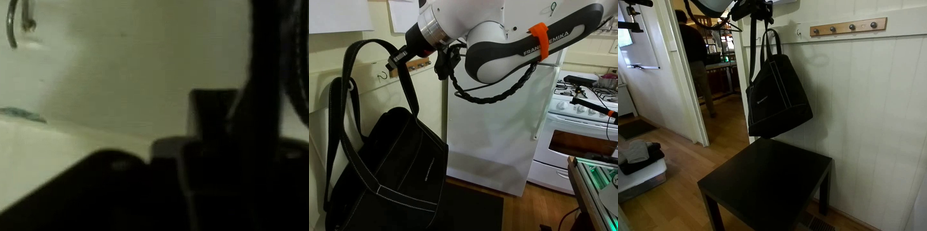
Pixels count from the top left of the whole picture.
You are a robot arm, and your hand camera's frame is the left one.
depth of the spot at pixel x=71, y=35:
30 centimeters
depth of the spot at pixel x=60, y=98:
30 centimeters
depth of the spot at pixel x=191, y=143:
13 centimeters
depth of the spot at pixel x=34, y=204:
11 centimeters
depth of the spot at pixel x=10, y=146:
30 centimeters
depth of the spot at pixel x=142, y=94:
30 centimeters
